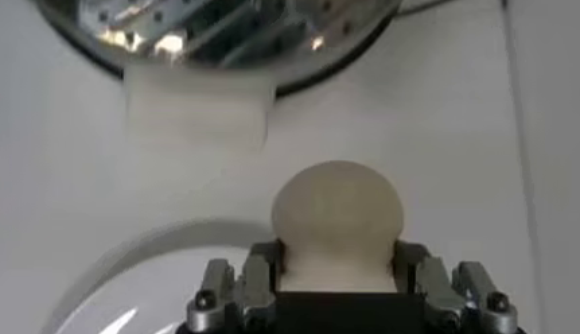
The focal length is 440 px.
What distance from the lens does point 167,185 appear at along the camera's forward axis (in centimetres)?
46.5

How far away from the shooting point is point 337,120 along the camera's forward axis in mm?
491

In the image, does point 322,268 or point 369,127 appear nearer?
point 322,268

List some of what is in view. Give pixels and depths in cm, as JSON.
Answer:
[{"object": "bun", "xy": [335, 218], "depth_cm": 21.7}, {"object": "white plate", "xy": [82, 329], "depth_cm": 41.6}]

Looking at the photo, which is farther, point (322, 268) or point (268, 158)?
point (268, 158)

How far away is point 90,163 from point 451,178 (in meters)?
0.389

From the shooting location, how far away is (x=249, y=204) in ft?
1.542

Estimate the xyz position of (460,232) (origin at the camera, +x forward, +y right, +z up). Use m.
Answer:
(0.485, 0.192, -0.073)

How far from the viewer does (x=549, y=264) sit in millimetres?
439

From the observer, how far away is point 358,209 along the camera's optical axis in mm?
219

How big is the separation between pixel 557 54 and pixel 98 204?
0.482 m

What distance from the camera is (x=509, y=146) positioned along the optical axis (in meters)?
0.502

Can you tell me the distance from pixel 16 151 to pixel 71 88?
0.082 m

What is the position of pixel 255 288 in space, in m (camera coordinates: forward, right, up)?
(0.163, -0.012, -0.044)

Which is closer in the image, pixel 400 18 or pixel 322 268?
pixel 322 268

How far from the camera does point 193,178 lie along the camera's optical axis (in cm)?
46.8

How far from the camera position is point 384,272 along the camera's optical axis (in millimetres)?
217

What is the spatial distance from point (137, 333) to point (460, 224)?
35.1 cm
